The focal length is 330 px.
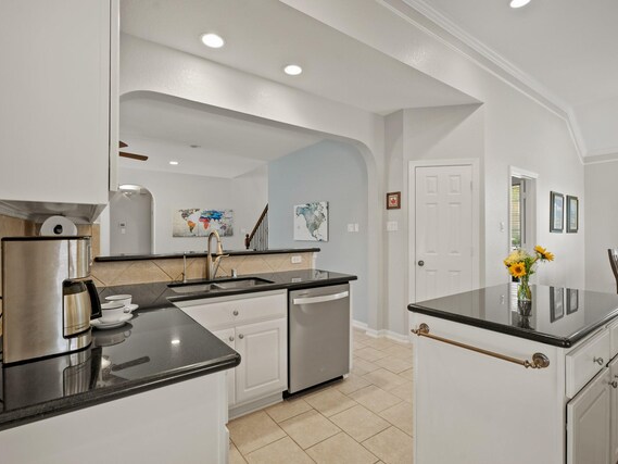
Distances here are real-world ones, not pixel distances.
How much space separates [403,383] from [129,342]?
7.65ft

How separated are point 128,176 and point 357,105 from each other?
536 cm

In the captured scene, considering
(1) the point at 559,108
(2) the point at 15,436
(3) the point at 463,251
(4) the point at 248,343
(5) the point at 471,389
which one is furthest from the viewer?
(1) the point at 559,108

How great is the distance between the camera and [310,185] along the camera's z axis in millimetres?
5344

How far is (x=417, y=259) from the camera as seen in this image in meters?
3.77

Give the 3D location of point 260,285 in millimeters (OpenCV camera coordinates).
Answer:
(-346, 377, 2312)

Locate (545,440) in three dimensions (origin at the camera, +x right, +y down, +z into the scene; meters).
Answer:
(0.86, 0.76, 1.20)

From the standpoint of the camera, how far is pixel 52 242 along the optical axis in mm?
982

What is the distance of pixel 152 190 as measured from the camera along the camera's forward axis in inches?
280

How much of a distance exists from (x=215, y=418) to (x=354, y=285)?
3720mm

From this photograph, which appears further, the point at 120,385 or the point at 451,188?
the point at 451,188

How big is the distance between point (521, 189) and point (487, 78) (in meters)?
1.89

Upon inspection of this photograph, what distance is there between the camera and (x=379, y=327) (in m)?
4.03

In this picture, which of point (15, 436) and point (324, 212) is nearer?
point (15, 436)

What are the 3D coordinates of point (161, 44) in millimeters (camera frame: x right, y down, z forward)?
(-1098, -1397, 2419)

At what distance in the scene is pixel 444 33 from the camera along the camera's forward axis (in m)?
3.00

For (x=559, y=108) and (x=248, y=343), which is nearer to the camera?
(x=248, y=343)

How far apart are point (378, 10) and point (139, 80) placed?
184 centimetres

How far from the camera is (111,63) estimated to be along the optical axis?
35.7 inches

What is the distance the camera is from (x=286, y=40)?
2.37m

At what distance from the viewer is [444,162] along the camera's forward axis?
12.0 ft

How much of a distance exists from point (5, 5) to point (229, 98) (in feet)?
7.00

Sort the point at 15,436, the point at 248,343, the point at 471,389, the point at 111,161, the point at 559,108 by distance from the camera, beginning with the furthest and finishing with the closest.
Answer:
the point at 559,108 > the point at 248,343 > the point at 471,389 > the point at 111,161 > the point at 15,436
